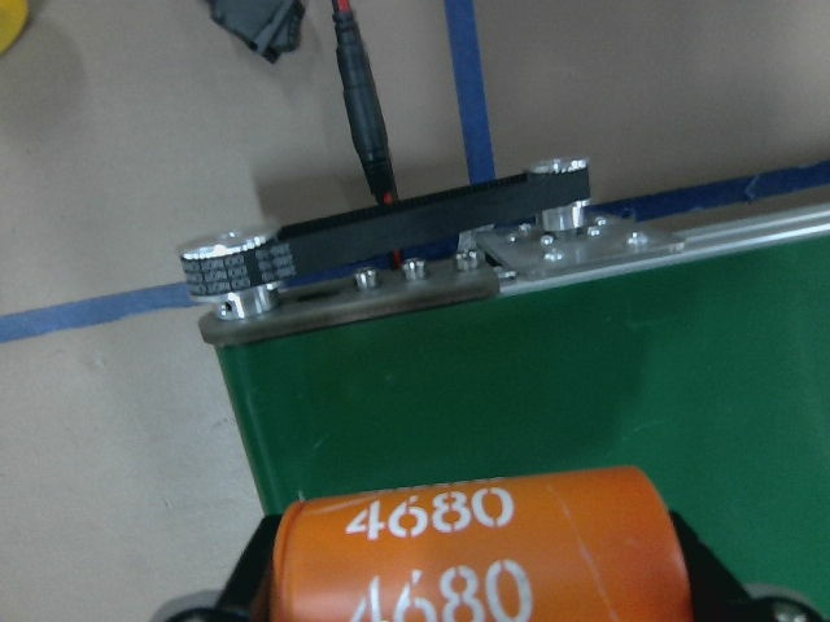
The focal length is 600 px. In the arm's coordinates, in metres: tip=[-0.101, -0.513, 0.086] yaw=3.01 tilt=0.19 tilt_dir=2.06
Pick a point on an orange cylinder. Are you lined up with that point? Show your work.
Orange cylinder: pixel (575, 547)
Spot straight below the gripper: (452, 485)
Error right in the image ≈ 0.014 m
Error up in the image ≈ 0.023 m (measured parallel to the ground, though from here the point appears below the landing spot)
Image right, in the arm's axes = (cos(yaw), sin(yaw)) = (cos(3.01), sin(3.01)) = (-0.991, 0.131)
Image up, in the arm's axes = (-sin(yaw), cos(yaw)) = (-0.131, -0.991)
Move = error right × image right + error up × image up = 0.014 × (-0.991, 0.131) + 0.023 × (-0.131, -0.991) = (-0.017, -0.021) m
Target = tip + move = (-0.101, -0.513) + (-0.017, -0.021) = (-0.118, -0.534) m
Length of the move = √((-0.017)² + (-0.021)²) = 0.027 m
Lined up (within 0.02 m)? 0.027 ≥ 0.02, so no
